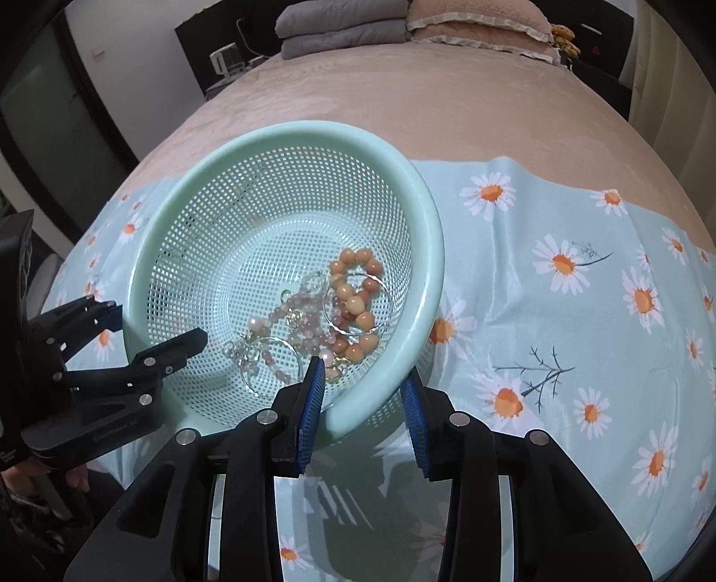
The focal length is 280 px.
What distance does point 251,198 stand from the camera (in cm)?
20.2

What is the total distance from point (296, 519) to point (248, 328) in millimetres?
144

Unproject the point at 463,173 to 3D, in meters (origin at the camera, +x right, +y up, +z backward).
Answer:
(0.114, 0.133, -0.259)

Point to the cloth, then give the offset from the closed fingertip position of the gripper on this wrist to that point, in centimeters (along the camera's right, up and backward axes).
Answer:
[560,314], offset (16.1, 2.4, -4.7)

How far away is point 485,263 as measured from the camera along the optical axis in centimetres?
21.2

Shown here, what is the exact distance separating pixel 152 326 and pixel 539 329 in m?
0.287

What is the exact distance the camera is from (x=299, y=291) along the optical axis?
0.198 meters

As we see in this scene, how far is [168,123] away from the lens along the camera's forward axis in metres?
1.341

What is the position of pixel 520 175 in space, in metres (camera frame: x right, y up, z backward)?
(0.174, 0.131, -0.236)

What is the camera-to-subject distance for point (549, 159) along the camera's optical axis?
26.5 cm

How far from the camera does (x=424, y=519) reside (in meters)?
0.127

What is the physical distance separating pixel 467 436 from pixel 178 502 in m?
0.078

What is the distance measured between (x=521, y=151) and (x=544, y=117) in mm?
185

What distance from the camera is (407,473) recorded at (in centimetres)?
14.5

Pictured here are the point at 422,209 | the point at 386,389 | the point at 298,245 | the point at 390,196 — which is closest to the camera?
the point at 386,389

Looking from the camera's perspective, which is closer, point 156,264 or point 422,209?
point 422,209

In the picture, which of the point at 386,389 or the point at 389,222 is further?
the point at 389,222

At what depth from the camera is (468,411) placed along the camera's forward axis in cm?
16.0

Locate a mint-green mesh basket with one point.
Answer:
(430, 233)
